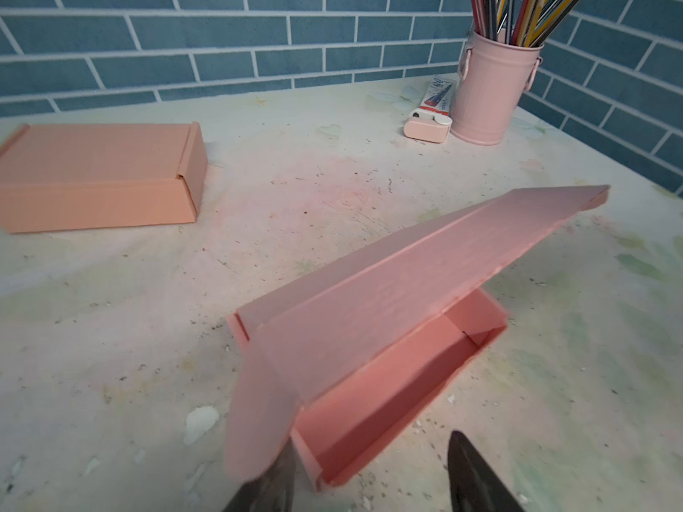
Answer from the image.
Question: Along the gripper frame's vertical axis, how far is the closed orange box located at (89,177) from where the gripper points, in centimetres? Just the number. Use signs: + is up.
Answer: +5.2

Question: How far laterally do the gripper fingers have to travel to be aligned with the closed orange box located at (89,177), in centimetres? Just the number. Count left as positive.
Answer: +23.3

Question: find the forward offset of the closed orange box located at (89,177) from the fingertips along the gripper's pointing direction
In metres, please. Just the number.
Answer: 0.196

